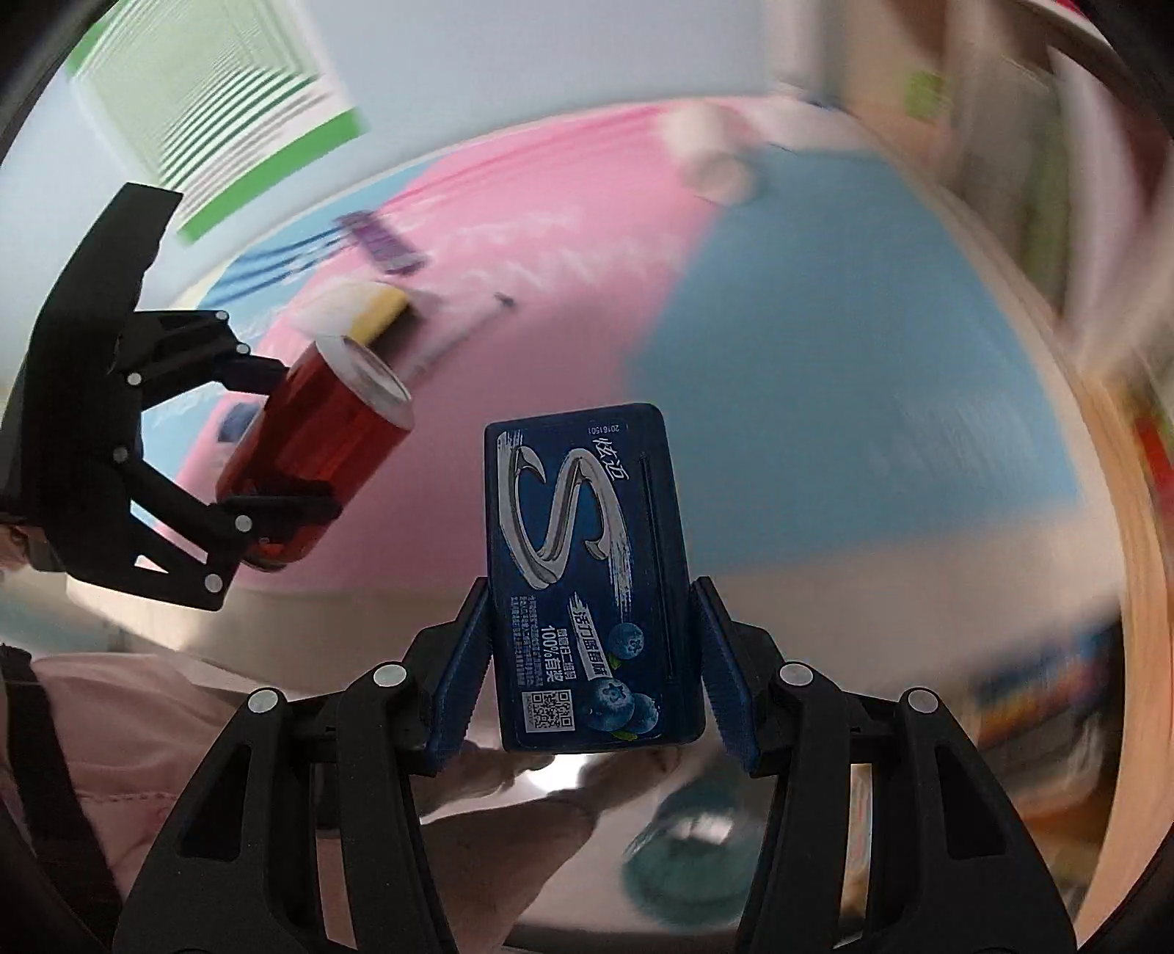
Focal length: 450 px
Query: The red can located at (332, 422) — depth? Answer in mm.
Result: 163 millimetres.
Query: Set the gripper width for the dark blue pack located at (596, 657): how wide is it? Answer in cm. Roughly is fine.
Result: 5 centimetres.
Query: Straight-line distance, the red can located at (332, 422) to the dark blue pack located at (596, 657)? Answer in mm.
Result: 143 millimetres.
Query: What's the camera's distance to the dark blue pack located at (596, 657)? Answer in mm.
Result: 98 millimetres.
